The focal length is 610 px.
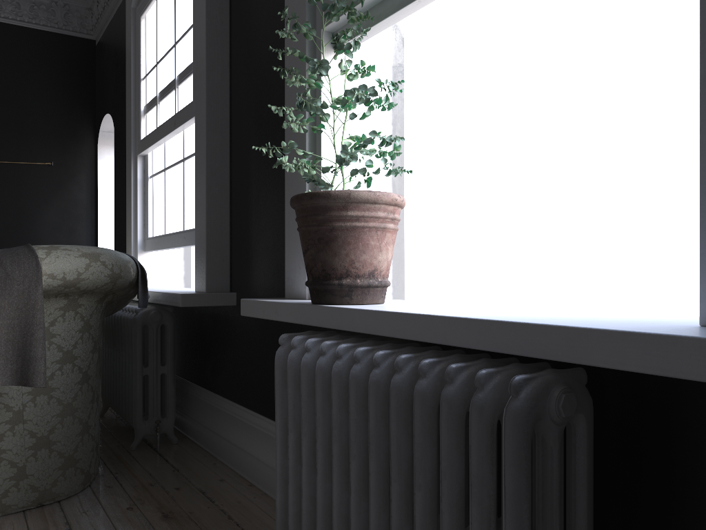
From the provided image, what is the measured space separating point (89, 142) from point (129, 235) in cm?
243

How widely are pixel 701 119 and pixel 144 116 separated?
413cm

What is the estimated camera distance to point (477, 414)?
1175 mm

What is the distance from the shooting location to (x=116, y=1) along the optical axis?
5.63m

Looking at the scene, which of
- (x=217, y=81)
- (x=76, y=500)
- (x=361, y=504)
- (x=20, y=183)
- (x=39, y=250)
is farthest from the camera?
(x=20, y=183)

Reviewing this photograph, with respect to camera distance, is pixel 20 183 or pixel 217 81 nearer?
pixel 217 81

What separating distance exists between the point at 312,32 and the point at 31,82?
5440 mm

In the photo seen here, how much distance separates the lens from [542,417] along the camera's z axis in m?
1.13

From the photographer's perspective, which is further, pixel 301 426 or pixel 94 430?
pixel 94 430

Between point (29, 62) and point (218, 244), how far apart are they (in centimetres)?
441

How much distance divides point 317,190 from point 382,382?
1.00m

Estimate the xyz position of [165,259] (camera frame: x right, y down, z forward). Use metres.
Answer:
(-1.48, -0.14, 4.81)

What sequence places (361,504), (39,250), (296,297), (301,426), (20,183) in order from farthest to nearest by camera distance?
(20,183) > (39,250) > (296,297) > (301,426) > (361,504)

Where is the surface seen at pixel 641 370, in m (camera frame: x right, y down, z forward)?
(0.46, 0.15, 0.98)

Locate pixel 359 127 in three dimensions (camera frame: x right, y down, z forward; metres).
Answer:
(0.03, -0.60, 2.43)

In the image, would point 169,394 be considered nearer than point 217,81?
No

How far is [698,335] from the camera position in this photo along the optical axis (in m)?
0.92

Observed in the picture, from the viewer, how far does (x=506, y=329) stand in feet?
4.03

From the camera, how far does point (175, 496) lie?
277 centimetres

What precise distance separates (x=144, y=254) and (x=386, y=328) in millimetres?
3460

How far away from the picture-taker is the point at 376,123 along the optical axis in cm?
248

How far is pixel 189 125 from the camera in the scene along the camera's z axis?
3.65 m

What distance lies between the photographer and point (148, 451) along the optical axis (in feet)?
11.4
